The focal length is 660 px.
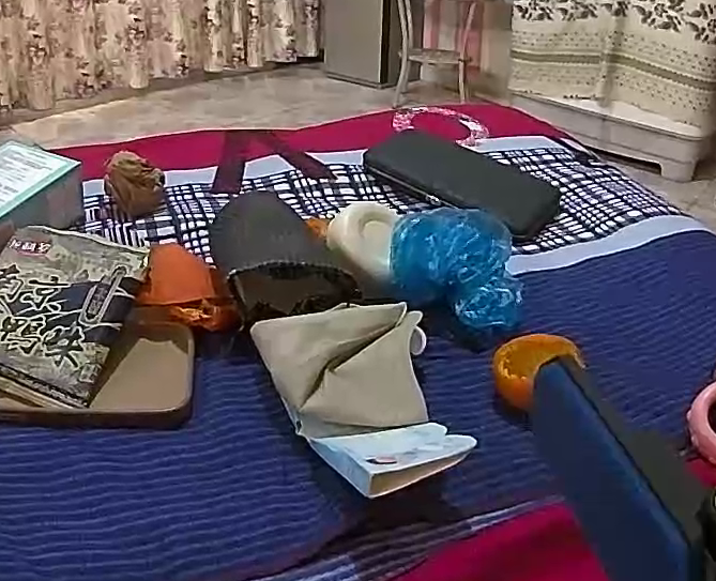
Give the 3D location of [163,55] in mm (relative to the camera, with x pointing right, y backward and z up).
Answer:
(-821, -2600, 996)

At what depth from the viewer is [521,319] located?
385 millimetres

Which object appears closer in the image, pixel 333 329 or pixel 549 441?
pixel 549 441

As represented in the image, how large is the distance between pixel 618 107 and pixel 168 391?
207.1 centimetres

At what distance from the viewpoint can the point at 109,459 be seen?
273 mm

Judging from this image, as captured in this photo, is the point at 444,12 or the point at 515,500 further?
the point at 444,12

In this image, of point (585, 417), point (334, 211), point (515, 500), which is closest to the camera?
point (585, 417)

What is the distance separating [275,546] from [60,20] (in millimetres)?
2498

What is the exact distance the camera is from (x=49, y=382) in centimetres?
29.7

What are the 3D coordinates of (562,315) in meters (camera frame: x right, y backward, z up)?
(0.124, -0.389, -0.018)

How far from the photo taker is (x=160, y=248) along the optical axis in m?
0.392

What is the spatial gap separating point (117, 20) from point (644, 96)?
202.1 centimetres

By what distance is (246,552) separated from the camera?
0.791 ft

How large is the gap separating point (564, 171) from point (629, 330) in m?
0.218

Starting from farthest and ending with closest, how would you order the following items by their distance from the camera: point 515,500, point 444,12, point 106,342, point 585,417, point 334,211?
point 444,12 → point 334,211 → point 106,342 → point 515,500 → point 585,417

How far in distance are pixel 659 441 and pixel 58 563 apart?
22.3cm

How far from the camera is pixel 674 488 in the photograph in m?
0.079

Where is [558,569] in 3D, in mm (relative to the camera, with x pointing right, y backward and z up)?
(80, -234, -110)

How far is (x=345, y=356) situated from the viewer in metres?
0.312

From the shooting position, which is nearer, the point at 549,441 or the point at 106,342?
the point at 549,441

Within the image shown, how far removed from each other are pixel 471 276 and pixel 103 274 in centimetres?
20.6

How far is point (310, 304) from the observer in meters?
0.360

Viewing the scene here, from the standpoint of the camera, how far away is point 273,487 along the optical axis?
0.272 m
